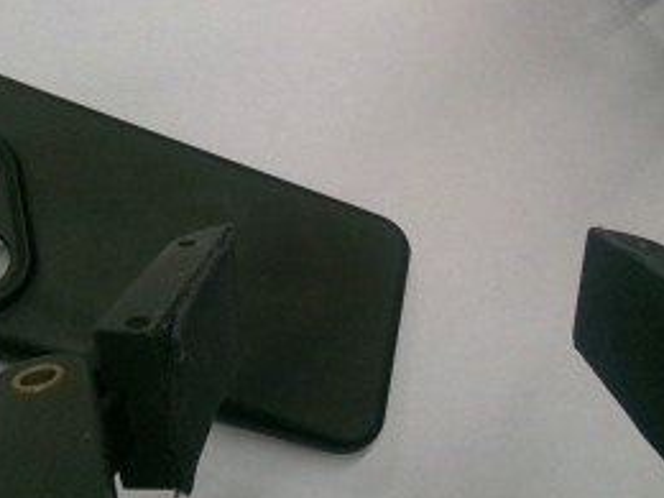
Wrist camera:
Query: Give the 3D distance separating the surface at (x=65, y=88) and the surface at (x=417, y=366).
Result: 146 mm.
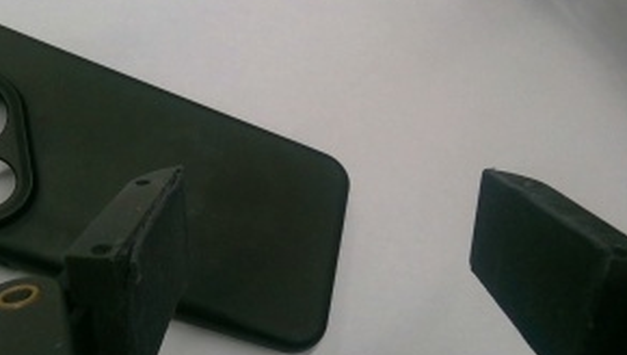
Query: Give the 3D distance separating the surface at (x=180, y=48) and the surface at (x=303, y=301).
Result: 118 mm.
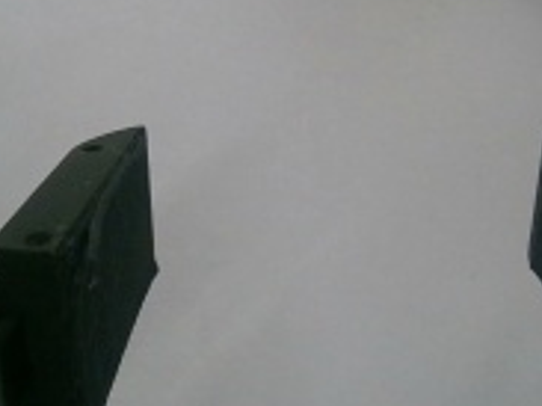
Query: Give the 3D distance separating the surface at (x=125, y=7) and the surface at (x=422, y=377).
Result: 166 mm.
